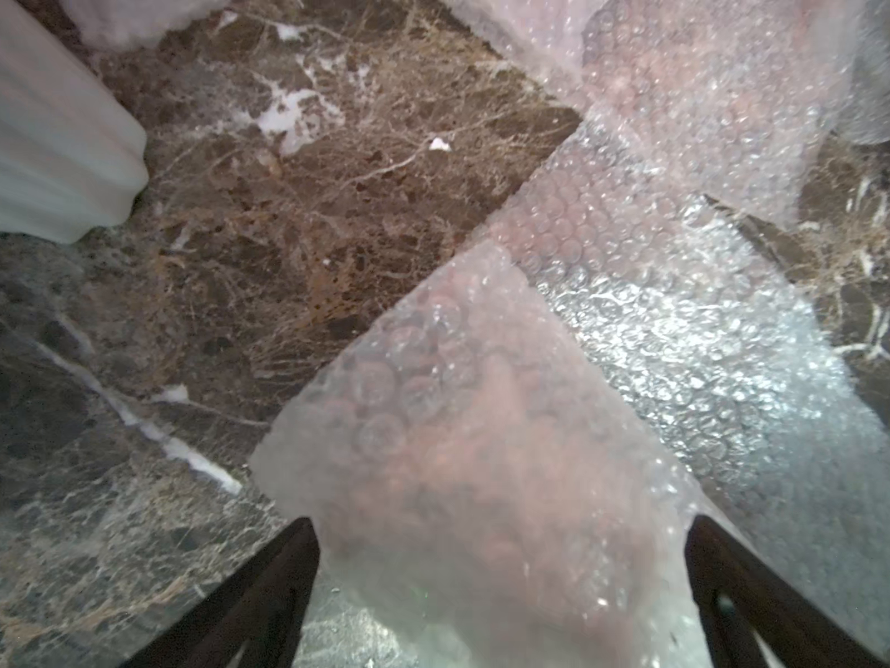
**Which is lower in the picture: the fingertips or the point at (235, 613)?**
the point at (235, 613)

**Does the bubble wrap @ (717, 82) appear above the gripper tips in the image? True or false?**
true

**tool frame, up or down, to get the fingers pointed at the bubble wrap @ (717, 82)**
up

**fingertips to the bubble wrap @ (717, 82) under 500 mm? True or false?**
true

